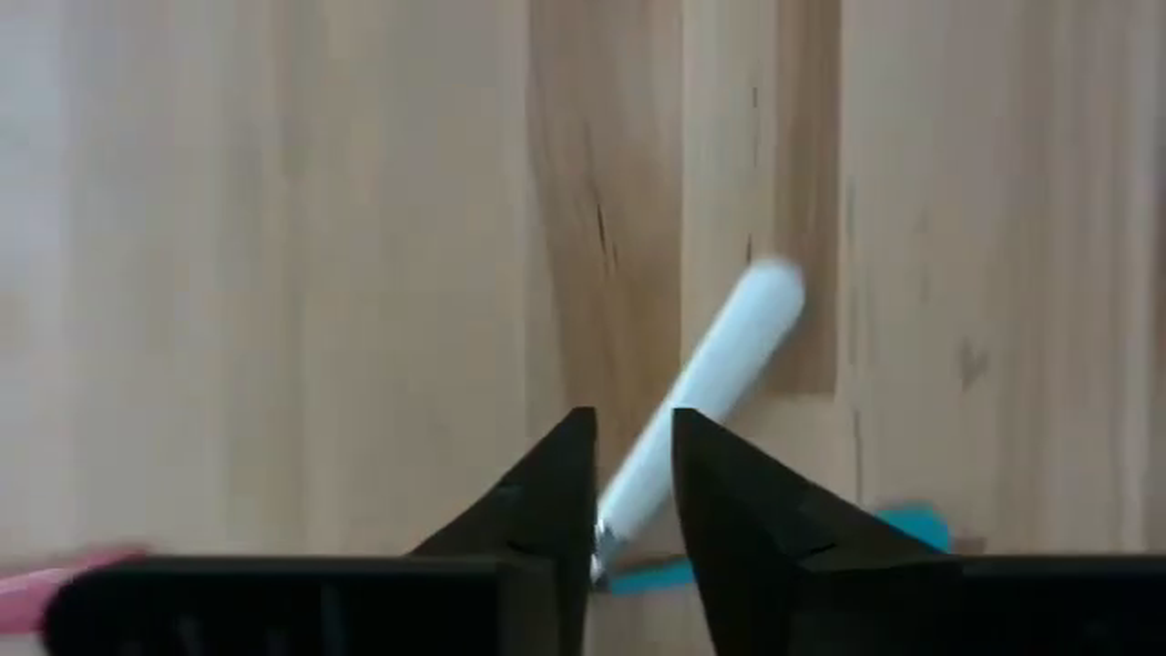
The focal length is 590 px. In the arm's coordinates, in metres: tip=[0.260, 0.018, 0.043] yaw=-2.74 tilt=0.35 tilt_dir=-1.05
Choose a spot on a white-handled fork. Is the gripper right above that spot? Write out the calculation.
White-handled fork: pixel (720, 367)
Spot straight below the gripper: (633, 402)
Offset right in the picture ~ 0.024 m
Offset up in the picture ~ 0.010 m
Picture right, in the arm's axes = (cos(yaw), sin(yaw)) = (cos(-2.74), sin(-2.74)) = (-0.920, -0.391)
Picture up, in the arm's axes = (-sin(yaw), cos(yaw)) = (0.391, -0.920)
Move = offset right * picture right + offset up * picture up = 0.024 * (-0.920, -0.391) + 0.010 * (0.391, -0.920) = (-0.018, -0.019) m
Goal = tip + move = (0.260, 0.018) + (-0.018, -0.019) = (0.242, -0.001) m
Distance to move = sqrt((-0.018)**2 + (-0.019)**2) = 0.026 m
Lined up (within 0.02 m)? 0.026 >= 0.02, so no
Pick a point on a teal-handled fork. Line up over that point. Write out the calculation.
Teal-handled fork: pixel (926, 523)
Spot straight below the gripper: (633, 402)
Offset right in the picture ~ 0.081 m
Offset up in the picture ~ -0.034 m
Picture right, in the arm's axes = (cos(yaw), sin(yaw)) = (cos(-2.74), sin(-2.74)) = (-0.920, -0.391)
Picture up, in the arm's axes = (-sin(yaw), cos(yaw)) = (0.391, -0.920)
Move = offset right * picture right + offset up * picture up = 0.081 * (-0.920, -0.391) + (-0.034) * (0.391, -0.920) = (-0.088, 0.000) m
Goal = tip + move = (0.260, 0.018) + (-0.088, 0.000) = (0.172, 0.018) m
Distance to move = sqrt((-0.088)**2 + 0.000**2) = 0.088 m
Lined up before the move (within 0.02 m)? 0.088 >= 0.02, so no
